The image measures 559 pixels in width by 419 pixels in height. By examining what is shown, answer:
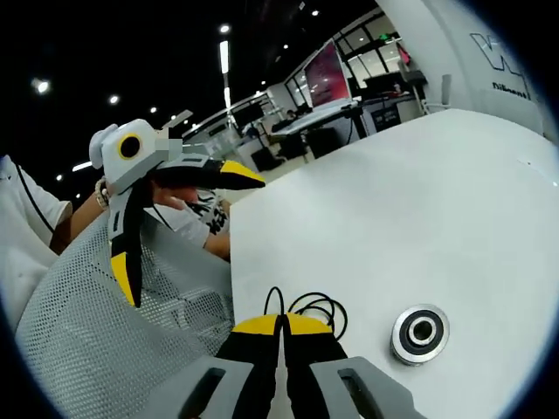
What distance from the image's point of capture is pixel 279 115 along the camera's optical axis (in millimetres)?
3719

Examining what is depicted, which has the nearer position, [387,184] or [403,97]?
[387,184]

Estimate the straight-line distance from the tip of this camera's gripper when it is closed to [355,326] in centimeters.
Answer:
5.6

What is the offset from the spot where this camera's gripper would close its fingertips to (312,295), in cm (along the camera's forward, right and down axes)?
(3.5, 2.4, 0.8)

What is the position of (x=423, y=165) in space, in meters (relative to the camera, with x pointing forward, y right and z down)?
(0.235, 0.237, -0.093)

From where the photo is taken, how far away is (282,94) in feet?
12.82

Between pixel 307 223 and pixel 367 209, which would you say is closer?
pixel 367 209

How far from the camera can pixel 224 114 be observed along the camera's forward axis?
399.6 cm

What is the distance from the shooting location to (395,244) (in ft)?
0.52

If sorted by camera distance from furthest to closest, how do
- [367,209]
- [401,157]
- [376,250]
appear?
1. [401,157]
2. [367,209]
3. [376,250]

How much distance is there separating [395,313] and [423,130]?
0.50m

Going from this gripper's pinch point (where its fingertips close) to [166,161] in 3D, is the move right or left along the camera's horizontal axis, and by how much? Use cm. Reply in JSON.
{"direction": "left", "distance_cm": 13.9}

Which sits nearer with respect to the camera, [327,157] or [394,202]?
[394,202]

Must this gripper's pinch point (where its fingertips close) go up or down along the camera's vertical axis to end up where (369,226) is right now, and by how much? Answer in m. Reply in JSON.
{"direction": "up", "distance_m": 0.055}

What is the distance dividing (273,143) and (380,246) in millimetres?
3615

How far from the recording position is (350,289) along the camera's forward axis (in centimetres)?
14.7

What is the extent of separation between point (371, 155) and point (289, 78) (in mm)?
4825

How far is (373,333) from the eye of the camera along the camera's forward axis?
105 millimetres

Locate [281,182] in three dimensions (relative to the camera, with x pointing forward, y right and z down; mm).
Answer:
(441, -1, -90)

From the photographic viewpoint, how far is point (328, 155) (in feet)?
1.52

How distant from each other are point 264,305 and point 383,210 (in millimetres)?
176

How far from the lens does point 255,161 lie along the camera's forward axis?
3.24 m

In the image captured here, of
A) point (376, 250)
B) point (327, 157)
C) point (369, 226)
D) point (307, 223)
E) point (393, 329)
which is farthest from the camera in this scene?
point (327, 157)

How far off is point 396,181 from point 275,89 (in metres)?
4.89

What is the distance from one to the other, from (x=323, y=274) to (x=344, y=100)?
540 millimetres

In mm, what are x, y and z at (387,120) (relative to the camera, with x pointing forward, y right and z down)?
(1500, 1103, -1052)

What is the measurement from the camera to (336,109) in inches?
18.08
